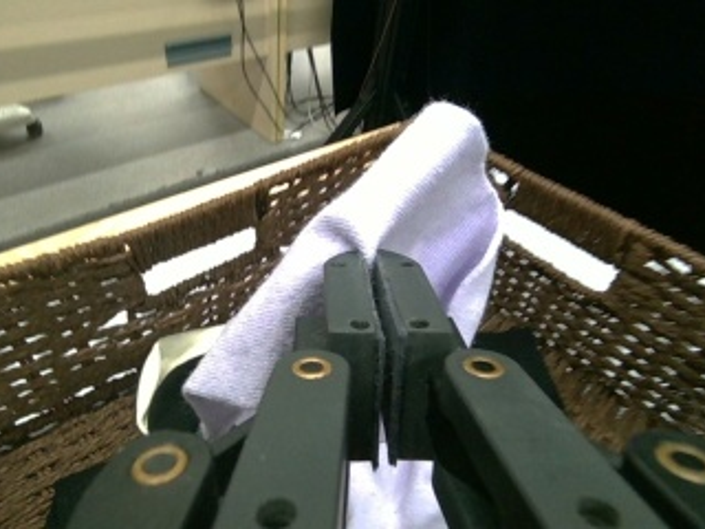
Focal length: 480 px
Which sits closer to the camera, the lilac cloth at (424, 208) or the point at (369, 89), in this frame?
The lilac cloth at (424, 208)
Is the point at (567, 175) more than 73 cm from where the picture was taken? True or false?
True
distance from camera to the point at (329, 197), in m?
0.333 m
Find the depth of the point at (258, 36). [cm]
154.8 cm
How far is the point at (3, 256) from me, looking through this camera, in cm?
37.4 cm
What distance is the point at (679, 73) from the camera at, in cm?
101.9 cm
